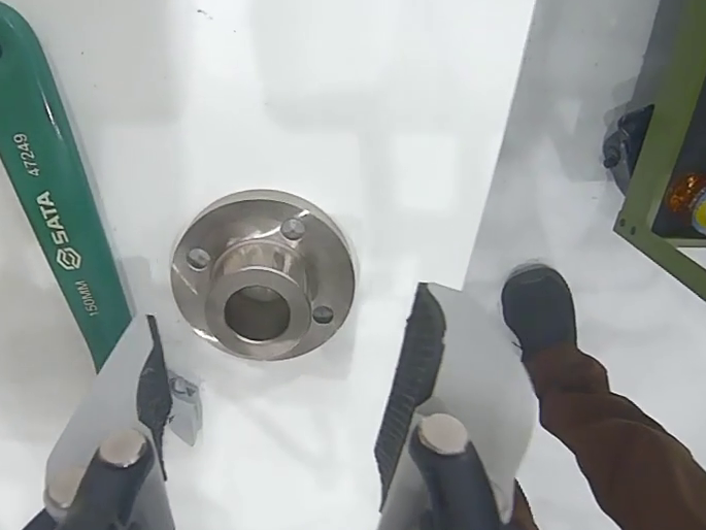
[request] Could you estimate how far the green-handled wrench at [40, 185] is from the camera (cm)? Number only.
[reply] 13.6
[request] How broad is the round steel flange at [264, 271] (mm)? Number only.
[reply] 56
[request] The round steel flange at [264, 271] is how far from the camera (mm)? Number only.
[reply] 138
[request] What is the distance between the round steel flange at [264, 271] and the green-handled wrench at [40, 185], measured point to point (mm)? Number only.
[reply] 66
